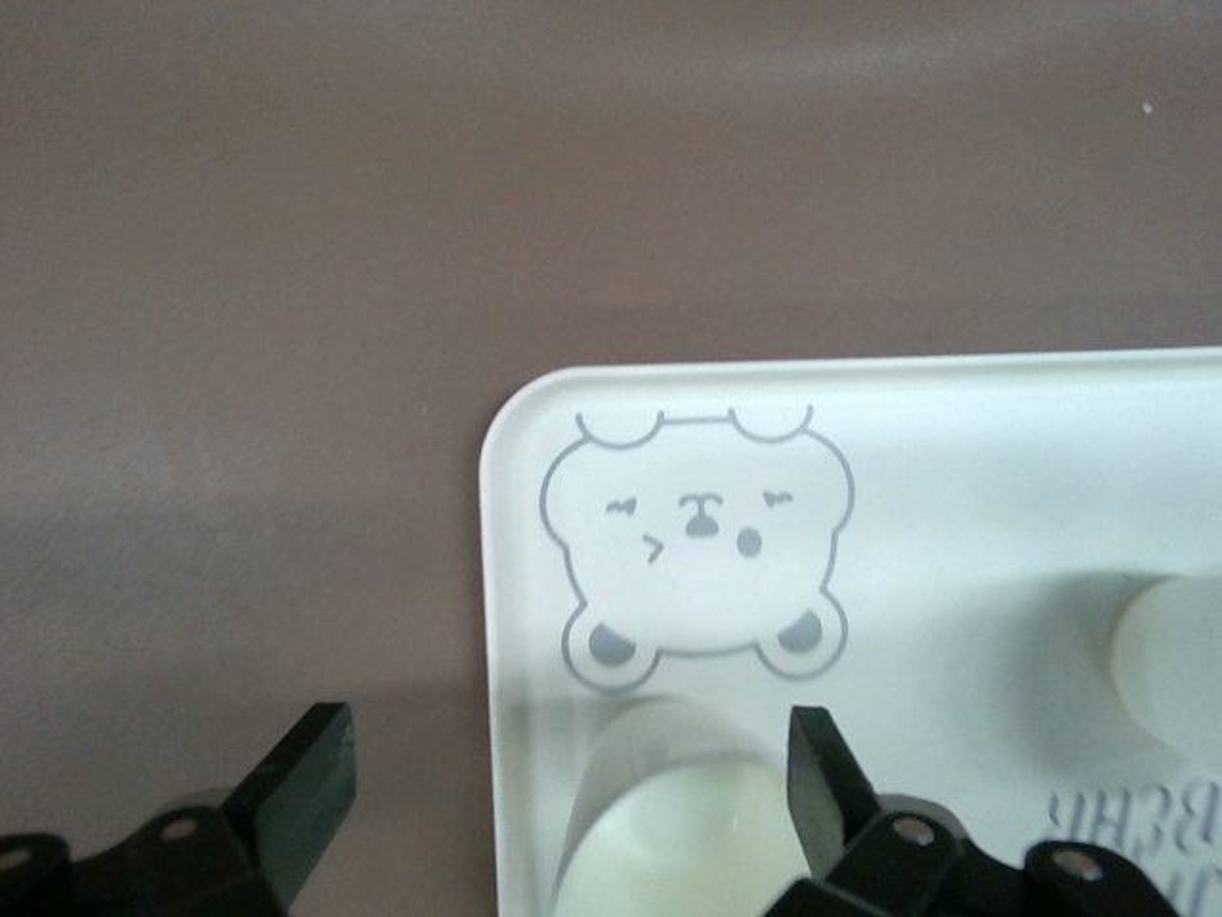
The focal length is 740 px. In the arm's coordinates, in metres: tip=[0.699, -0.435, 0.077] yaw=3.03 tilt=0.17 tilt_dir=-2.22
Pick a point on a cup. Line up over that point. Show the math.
Cup: pixel (1169, 635)
Spot straight below the gripper: (566, 673)
Error right in the picture: about 0.187 m
Error up in the picture: about 0.009 m
Picture right, in the arm's axes = (cos(yaw), sin(yaw)) = (cos(3.03), sin(3.03)) = (-0.994, 0.111)
Picture up, in the arm's axes = (-sin(yaw), cos(yaw)) = (-0.111, -0.994)
Move = error right * picture right + error up * picture up = 0.187 * (-0.994, 0.111) + 0.009 * (-0.111, -0.994) = (-0.187, 0.012) m
Target = tip + move = (0.699, -0.435) + (-0.187, 0.012) = (0.512, -0.423) m
Length of the move = sqrt((-0.187)^2 + 0.012^2) = 0.187 m
Lined up to begin with (within 0.02 m)? 0.187 >= 0.02, so no
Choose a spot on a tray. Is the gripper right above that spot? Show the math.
Tray: pixel (905, 545)
Spot straight below the gripper: (566, 673)
Error right in the picture: about 0.114 m
Error up in the picture: about 0.038 m
Picture right, in the arm's axes = (cos(yaw), sin(yaw)) = (cos(3.03), sin(3.03)) = (-0.994, 0.111)
Picture up, in the arm's axes = (-sin(yaw), cos(yaw)) = (-0.111, -0.994)
Move = error right * picture right + error up * picture up = 0.114 * (-0.994, 0.111) + 0.038 * (-0.111, -0.994) = (-0.118, -0.025) m
Target = tip + move = (0.699, -0.435) + (-0.118, -0.025) = (0.581, -0.460) m
Length of the move = sqrt((-0.118)^2 + (-0.025)^2) = 0.121 m
Lined up (within 0.02 m)? 0.121 >= 0.02, so no
